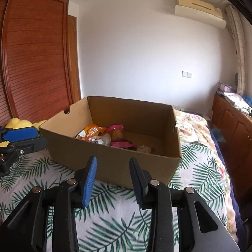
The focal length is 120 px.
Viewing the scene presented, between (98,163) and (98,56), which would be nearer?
(98,163)

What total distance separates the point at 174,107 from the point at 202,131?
109.7 cm

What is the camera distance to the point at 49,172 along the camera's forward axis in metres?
0.258

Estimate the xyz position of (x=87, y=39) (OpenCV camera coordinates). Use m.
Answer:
(-0.650, -1.607, 1.693)

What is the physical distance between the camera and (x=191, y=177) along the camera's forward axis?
266 mm

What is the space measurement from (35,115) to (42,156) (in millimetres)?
722

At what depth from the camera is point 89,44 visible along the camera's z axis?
5.739ft

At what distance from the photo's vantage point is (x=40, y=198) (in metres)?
0.049

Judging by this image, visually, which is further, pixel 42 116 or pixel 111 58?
pixel 111 58

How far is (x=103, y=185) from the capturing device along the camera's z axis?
0.820 ft

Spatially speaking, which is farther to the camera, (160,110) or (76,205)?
(160,110)

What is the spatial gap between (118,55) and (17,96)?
1.678 meters

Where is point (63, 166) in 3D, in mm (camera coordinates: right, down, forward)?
(-171, 111, 283)

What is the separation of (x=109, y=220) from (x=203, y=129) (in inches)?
43.99

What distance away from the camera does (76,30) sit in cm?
158.8

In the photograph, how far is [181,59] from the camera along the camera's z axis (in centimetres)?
154.4

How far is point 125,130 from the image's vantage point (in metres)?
0.441

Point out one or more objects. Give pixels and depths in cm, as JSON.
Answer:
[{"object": "open cardboard box", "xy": [112, 165], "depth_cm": 20.8}, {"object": "slatted wooden wardrobe", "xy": [28, 67], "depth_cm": 61.8}, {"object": "yellow plush toy", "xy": [19, 124], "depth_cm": 52.4}]
